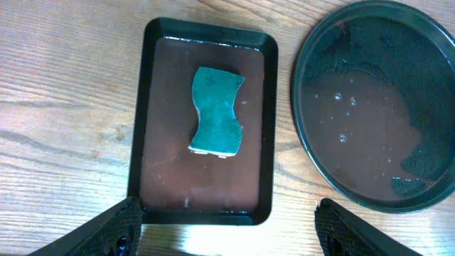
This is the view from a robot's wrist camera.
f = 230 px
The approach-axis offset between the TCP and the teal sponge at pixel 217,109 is 225 millimetres.
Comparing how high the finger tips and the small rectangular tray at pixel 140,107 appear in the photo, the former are lower.
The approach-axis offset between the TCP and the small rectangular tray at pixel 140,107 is 221 millimetres.
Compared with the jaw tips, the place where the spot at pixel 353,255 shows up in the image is lower.
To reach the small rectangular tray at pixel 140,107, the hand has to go left.
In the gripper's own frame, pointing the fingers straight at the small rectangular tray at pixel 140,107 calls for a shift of 119 millimetres left and 39 millimetres down.
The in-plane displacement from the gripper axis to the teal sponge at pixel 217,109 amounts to 16 millimetres left and 45 millimetres down.
